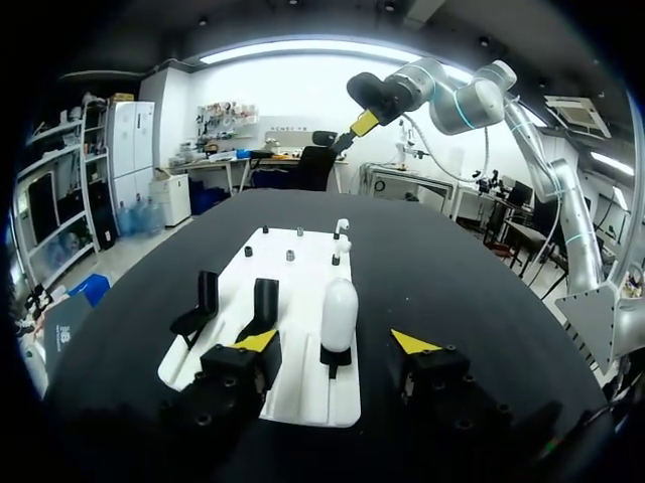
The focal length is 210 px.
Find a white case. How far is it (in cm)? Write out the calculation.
Pixel: (338, 310)
Endpoints: (321, 313), (356, 318)
Span in the image = √((356 - 321)² + (318 - 313)²) = 35 px
True span ≈ 2.3 cm
Depth = focal length × true span / span in the image = 210 × 2.3 / 35 = 13.8 cm
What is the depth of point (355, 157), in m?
2.794
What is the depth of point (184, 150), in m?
2.458
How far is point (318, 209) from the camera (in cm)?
51.6
